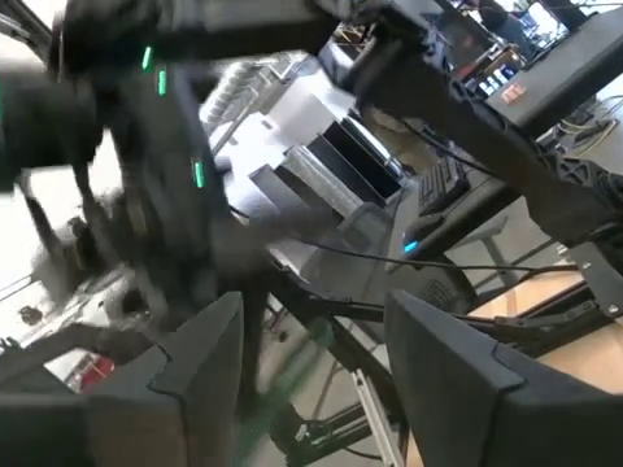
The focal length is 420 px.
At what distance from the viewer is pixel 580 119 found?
11.383 feet

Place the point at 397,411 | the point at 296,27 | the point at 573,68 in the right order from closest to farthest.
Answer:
the point at 296,27 < the point at 397,411 < the point at 573,68

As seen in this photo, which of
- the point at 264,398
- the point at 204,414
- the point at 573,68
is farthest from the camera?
the point at 573,68

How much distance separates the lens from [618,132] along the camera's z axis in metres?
2.902

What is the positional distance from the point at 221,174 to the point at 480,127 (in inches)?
11.87

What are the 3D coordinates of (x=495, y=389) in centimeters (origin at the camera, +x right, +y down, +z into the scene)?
(2.7, 2.3, 6.4)

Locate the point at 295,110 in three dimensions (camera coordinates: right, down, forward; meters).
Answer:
(-0.209, -1.482, 5.097)

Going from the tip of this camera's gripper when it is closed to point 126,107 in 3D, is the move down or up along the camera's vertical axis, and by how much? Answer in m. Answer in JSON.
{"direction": "up", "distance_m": 0.092}

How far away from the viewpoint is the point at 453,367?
0.075 metres

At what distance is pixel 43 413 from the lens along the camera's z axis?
3.3 centimetres

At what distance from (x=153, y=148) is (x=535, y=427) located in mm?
218

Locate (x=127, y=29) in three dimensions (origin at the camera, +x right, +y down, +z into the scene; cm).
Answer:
(-10.6, -11.8, 23.5)

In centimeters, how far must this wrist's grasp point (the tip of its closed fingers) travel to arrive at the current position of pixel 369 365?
55.8

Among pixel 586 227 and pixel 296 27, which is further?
pixel 586 227

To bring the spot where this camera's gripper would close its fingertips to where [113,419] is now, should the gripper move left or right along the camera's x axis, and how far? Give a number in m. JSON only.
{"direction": "left", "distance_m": 0.019}

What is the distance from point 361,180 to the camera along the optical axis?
4.976 metres

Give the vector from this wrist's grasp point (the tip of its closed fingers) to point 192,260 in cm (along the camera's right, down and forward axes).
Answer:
(-6.6, -0.5, 11.4)

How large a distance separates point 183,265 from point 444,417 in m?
0.174

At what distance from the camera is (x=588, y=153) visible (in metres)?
2.980

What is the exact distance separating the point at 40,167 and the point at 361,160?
4.886 metres

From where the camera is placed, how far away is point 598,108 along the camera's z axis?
343.5 centimetres

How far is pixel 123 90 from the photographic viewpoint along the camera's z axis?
23.5cm

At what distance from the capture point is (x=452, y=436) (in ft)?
0.249

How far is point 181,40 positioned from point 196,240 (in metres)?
0.138

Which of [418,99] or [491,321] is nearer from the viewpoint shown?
[418,99]
